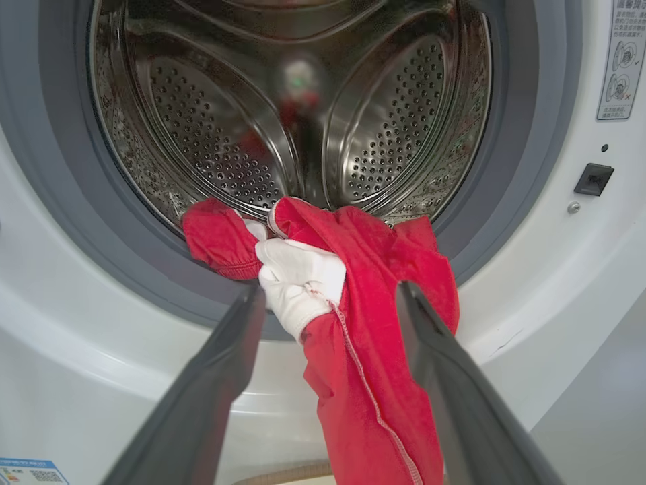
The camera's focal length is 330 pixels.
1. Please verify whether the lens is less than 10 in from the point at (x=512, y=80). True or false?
True.
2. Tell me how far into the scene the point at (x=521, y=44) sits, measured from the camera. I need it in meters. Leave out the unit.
0.169
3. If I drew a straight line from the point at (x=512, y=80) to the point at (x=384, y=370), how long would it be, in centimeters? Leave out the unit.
19.4
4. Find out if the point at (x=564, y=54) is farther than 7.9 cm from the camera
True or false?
True.
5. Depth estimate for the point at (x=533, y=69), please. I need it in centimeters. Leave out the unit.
16.8
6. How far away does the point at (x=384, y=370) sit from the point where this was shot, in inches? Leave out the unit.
8.0
